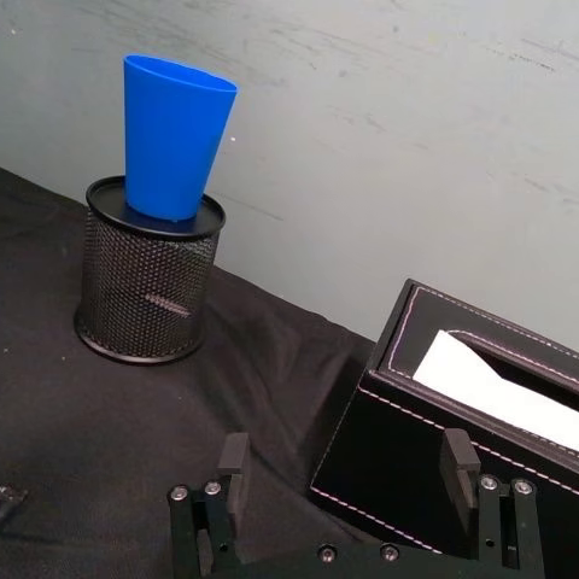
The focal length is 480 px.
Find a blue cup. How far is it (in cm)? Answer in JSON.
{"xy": [176, 103], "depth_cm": 24.7}
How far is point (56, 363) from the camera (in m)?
0.290
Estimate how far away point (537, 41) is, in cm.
55.6
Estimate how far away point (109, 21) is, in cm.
70.6
